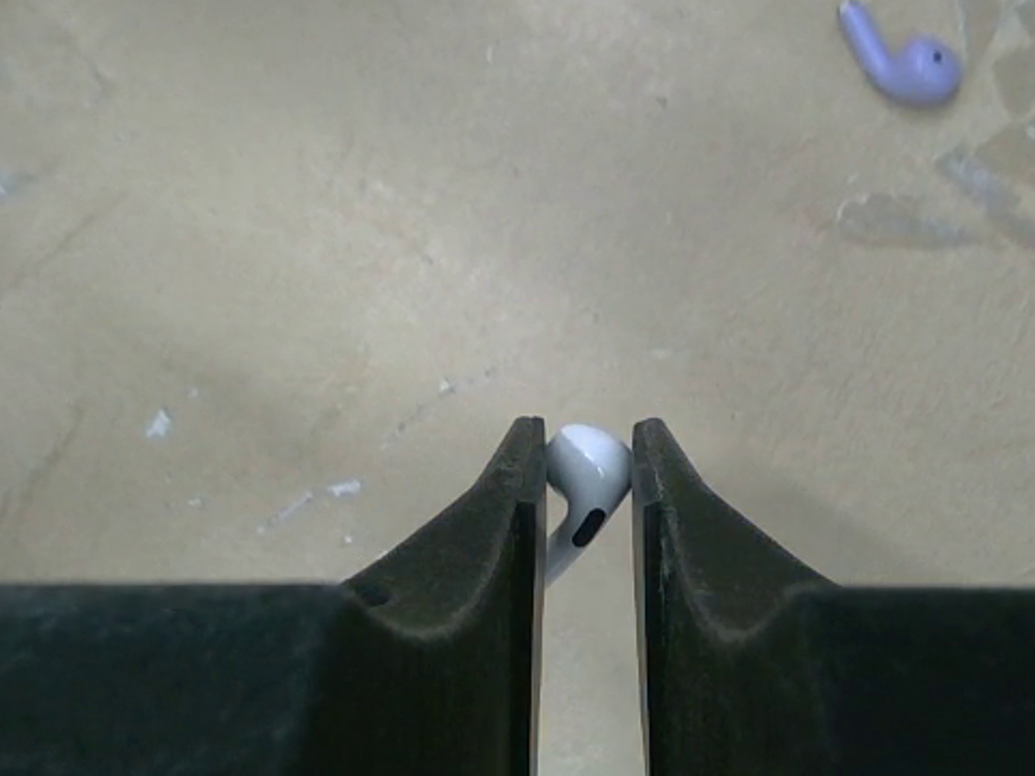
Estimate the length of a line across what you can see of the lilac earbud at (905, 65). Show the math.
True size ≈ 3.0 cm
Edge pixels: (846, 36), (957, 91)
Size in the image = √((957 - 846)² + (91 - 36)²) = 124 px
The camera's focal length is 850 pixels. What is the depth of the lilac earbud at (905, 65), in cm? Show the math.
Distance = focal length × true size / size in the image = 850 × 3.0 / 124 = 20.6 cm
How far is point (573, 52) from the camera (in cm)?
21.6
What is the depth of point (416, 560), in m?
0.09
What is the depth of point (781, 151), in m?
0.21
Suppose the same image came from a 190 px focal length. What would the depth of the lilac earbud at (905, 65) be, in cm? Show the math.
Distance = focal length × true size / size in the image = 190 × 3.0 / 124 = 4.6 cm
